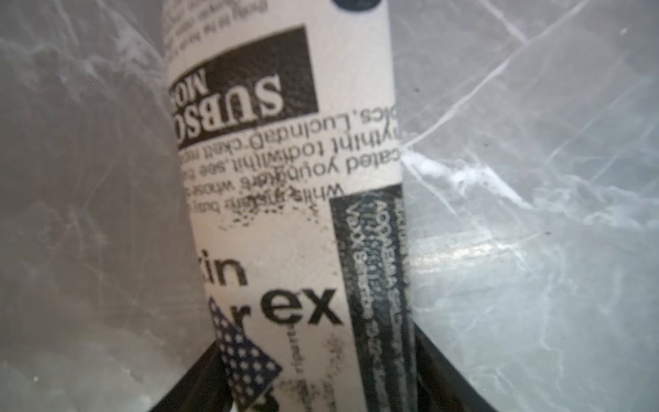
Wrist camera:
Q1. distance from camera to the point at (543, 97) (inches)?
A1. 3.1

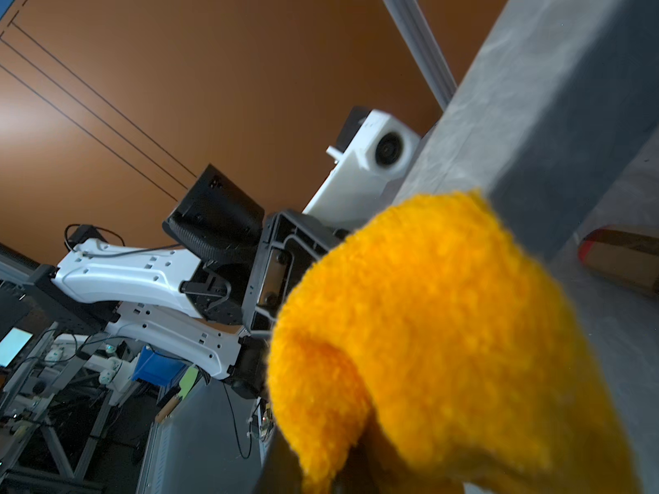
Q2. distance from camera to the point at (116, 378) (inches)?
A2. 47.4

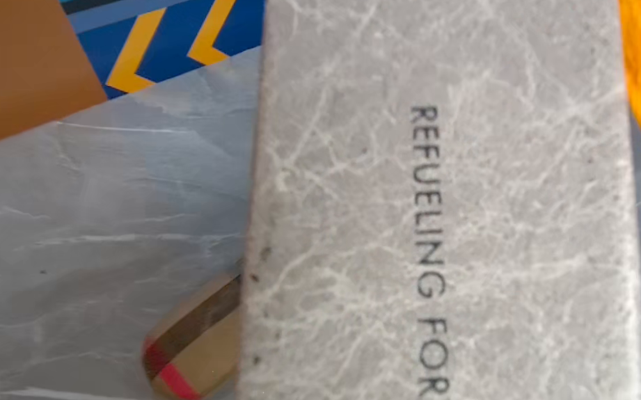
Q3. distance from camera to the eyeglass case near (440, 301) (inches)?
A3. 2.9

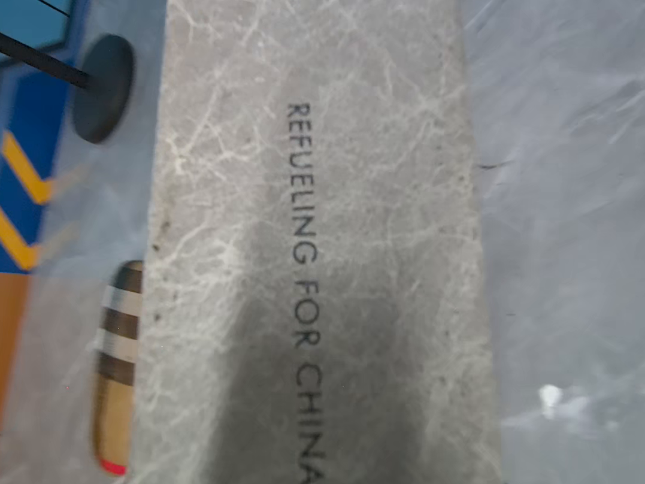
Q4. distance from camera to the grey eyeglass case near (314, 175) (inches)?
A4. 3.4

